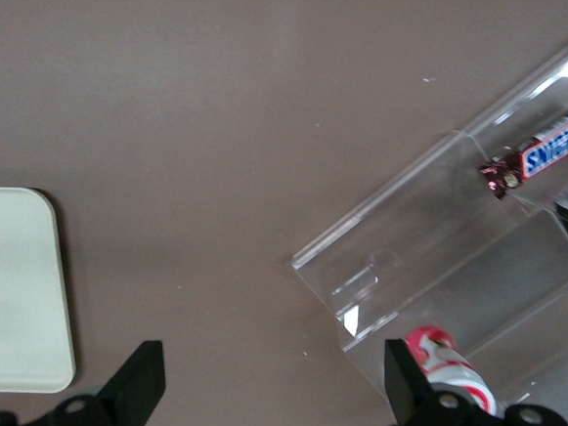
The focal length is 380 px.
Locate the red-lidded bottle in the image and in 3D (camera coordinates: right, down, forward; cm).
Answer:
[450,365], at (13.2, 12.1, 29.1)

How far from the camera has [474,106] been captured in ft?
1.278

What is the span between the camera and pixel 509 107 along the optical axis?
1.270 ft

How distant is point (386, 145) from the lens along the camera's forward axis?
405 millimetres

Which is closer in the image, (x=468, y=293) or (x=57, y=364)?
(x=468, y=293)

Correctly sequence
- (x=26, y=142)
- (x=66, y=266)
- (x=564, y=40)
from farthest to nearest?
1. (x=66, y=266)
2. (x=26, y=142)
3. (x=564, y=40)

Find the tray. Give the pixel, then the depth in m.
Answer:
(22, 292), 0.469 m

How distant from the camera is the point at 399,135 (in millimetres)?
402

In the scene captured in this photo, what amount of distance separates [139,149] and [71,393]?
0.338 metres

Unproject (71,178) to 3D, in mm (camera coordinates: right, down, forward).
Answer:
(-241, -40, 436)

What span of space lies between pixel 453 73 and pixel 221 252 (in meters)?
0.320

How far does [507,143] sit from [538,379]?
298mm

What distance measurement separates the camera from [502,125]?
391mm

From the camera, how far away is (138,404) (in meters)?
0.118

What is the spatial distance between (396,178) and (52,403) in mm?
527

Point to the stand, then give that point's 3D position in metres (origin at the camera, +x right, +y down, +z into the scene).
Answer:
(421, 242), at (0.158, 0.034, 0.425)

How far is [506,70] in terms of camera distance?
0.380m

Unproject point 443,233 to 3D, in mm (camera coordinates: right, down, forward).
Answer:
(182, 23, 421)

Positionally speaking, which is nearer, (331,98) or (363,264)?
(331,98)

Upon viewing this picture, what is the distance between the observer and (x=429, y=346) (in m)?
0.324
